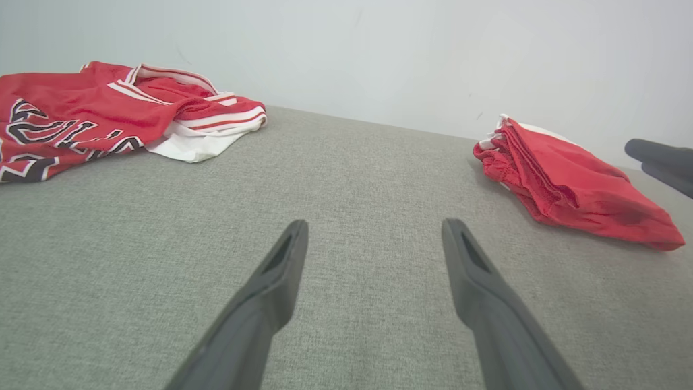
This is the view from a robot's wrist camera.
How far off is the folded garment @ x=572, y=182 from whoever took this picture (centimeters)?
29.2 cm
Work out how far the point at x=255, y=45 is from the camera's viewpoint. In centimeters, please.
64.4 cm
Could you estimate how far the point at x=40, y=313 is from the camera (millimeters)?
193 mm
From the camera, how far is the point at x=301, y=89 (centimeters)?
67.5 cm
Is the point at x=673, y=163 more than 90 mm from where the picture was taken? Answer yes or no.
yes
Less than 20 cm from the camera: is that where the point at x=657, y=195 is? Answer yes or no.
no
